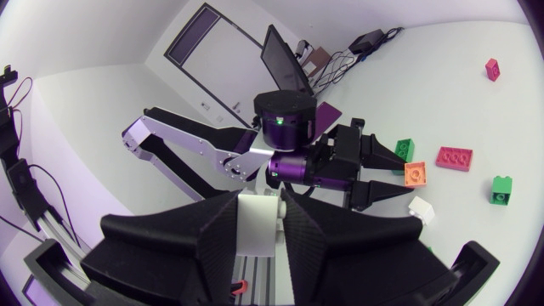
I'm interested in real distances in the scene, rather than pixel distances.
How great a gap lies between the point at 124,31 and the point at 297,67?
221.7cm

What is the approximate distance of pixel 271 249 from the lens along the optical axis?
104 mm

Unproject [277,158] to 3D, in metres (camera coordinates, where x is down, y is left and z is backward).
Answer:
(0.019, -0.016, -0.238)

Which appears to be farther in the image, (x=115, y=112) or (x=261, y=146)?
(x=115, y=112)

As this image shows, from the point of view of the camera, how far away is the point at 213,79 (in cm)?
259.9

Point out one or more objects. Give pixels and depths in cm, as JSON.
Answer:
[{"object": "long white plastic brick", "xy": [254, 225], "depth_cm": 10.3}]

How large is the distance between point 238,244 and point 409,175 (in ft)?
0.83

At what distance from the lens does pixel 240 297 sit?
29.8 cm

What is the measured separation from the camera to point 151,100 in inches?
82.23

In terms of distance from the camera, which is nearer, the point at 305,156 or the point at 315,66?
the point at 305,156

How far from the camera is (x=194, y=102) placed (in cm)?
272.6

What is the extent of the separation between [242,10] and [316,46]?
1163 millimetres

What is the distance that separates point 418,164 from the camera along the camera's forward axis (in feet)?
0.70

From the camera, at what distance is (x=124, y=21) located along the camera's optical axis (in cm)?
144.4

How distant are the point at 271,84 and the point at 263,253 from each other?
102.77 inches

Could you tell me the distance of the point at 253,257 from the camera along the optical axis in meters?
0.38

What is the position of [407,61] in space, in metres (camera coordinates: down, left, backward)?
(-0.258, -0.451, -0.448)

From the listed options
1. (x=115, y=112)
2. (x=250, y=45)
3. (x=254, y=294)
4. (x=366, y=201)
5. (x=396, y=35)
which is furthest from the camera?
(x=250, y=45)
